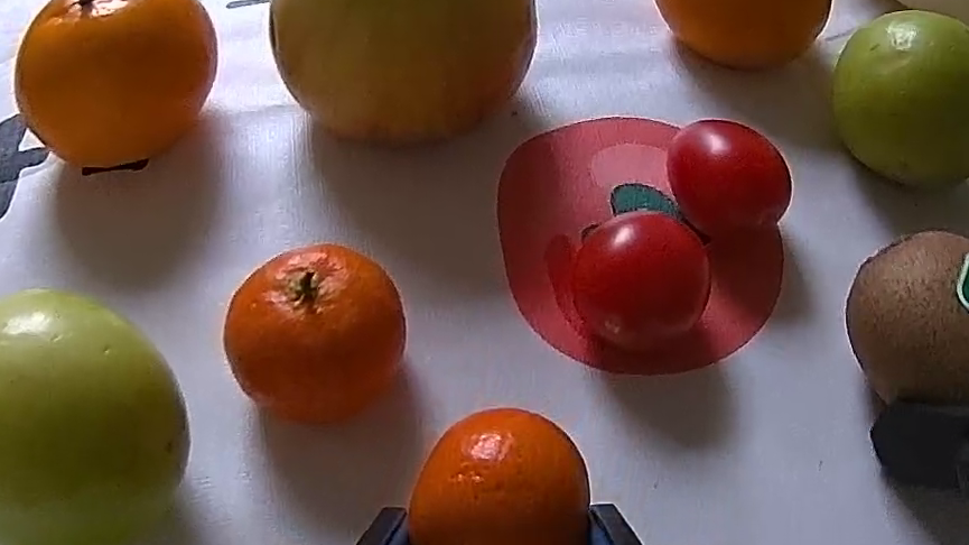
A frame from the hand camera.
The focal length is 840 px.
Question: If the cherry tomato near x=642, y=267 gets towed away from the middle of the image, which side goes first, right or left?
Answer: right

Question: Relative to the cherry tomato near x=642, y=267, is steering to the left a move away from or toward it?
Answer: away from

